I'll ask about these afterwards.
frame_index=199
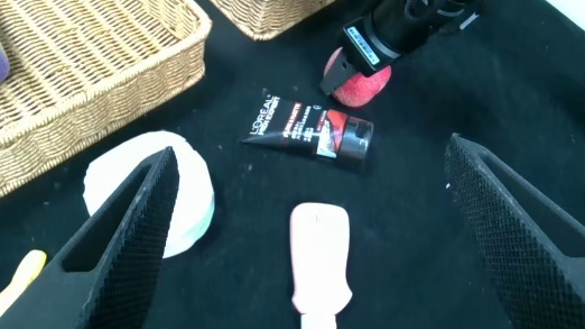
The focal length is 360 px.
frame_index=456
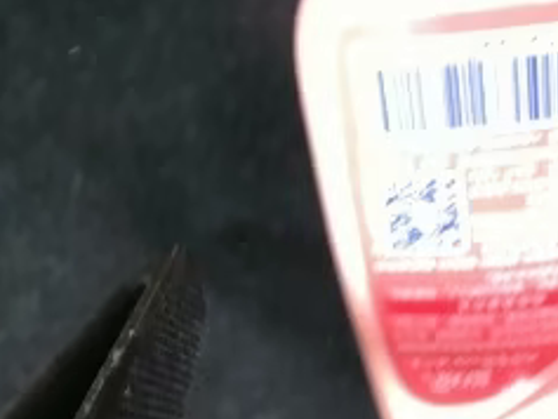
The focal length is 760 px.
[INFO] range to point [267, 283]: 13.6 centimeters
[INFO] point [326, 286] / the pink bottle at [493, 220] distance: 4.6 centimeters
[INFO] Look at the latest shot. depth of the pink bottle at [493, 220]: 9.5 centimeters
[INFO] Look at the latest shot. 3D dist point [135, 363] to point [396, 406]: 3.8 centimeters
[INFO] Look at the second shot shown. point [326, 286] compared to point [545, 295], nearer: point [545, 295]
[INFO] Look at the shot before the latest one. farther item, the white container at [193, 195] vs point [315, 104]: point [315, 104]
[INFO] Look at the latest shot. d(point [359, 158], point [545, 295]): 3.1 centimeters
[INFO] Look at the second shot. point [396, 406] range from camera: 11.0 centimeters
